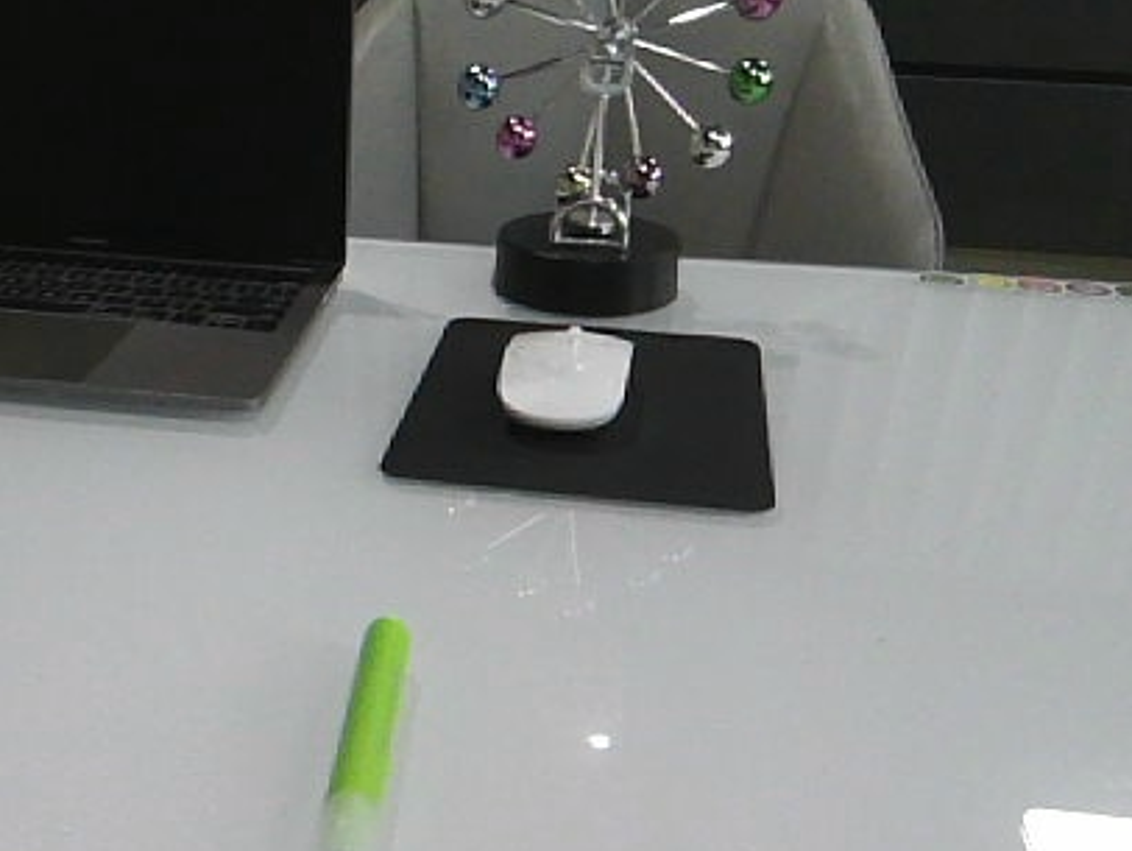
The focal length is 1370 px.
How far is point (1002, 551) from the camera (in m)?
0.529
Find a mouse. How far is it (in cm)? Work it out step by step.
Pixel: (561, 378)
Opposite edges: (501, 369), (625, 387)
Size in the image = √((625 − 501)² + (387 − 369)²) = 125 px
Actual size ≈ 5.6 cm
Depth = focal length × actual size / size in the image = 1370 × 5.6 / 125 = 61.4 cm
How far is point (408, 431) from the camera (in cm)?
60.9
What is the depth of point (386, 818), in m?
0.384
